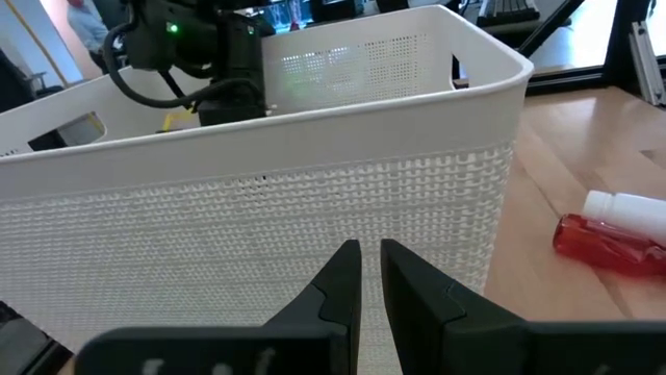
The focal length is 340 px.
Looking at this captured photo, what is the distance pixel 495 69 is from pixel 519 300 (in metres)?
0.215

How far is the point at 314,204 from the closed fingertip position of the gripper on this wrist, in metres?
0.043

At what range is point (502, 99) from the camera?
0.113m

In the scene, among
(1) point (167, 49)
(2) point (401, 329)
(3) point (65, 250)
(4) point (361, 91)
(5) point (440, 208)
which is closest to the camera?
(2) point (401, 329)

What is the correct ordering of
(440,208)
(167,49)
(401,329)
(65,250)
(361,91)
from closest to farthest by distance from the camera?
(401,329), (440,208), (65,250), (167,49), (361,91)

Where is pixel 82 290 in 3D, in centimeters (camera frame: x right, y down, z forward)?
(-15.5, 6.1, 20.5)

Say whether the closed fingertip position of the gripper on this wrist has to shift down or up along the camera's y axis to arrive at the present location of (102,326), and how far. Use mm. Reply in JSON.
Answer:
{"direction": "down", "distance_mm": 75}

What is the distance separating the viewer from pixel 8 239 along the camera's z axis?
18.1 centimetres

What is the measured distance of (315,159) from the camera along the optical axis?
13.2 centimetres

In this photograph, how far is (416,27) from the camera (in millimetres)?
346

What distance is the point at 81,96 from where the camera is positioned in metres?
0.326

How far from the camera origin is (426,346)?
0.221 feet

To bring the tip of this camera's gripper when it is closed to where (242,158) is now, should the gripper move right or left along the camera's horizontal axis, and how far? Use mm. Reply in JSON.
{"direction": "left", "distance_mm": 47}

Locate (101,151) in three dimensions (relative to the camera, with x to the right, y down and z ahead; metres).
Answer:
(-0.097, -0.016, 0.138)

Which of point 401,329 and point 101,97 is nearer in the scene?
point 401,329

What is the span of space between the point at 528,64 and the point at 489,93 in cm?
2.5

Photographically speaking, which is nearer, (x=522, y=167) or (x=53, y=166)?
(x=53, y=166)

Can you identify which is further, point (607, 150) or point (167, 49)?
point (607, 150)

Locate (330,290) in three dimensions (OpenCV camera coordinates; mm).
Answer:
(-1, 21, 71)

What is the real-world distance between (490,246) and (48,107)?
36.9cm

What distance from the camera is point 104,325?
230 millimetres

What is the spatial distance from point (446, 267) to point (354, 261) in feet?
0.295

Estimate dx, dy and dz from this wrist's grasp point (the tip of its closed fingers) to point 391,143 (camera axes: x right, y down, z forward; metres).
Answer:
(0.011, -0.037, 0.014)

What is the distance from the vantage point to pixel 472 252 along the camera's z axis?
0.509 ft

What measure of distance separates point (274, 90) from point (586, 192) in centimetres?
38.1

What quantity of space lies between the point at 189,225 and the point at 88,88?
0.275 m

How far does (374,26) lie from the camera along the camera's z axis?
35.6cm
